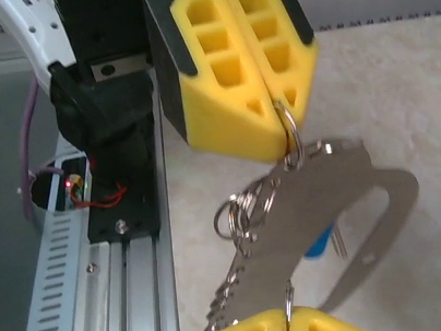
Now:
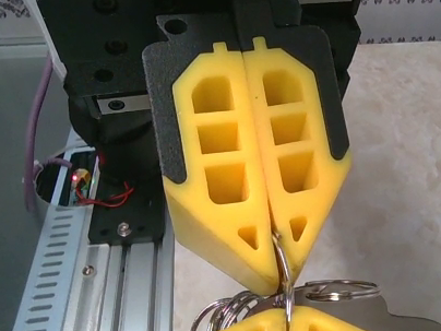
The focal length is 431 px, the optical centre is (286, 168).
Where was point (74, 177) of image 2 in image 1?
[67, 183]
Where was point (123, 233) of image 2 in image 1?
[121, 230]
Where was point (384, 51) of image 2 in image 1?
[354, 34]
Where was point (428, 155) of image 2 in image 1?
[403, 129]
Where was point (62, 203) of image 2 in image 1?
[59, 209]
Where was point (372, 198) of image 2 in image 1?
hidden
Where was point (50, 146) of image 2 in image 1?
[40, 156]
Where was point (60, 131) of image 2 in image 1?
[48, 141]
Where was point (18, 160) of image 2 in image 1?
[10, 172]
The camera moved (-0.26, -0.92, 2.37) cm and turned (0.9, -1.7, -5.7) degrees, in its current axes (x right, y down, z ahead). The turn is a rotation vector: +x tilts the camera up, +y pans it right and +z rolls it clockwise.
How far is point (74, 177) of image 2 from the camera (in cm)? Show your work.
Match in image 1: (67, 183)
Lens distortion: small
With the camera's turn undone = (67, 183) rotated by (-0.9, 1.7, 5.7) degrees = (82, 169)
Shift in x = 82 - 74 = 8 px, too small to triangulate
Depth by eye ~ 46.9 cm
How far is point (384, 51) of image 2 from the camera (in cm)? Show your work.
Match in image 1: (354, 34)
Lens distortion: small
With the camera's turn undone = (354, 34) rotated by (-0.9, 1.7, 5.7) degrees = (379, 49)
Shift in x = 379 - 384 = -5 px, too small to triangulate
Depth by eye ~ 68.7 cm
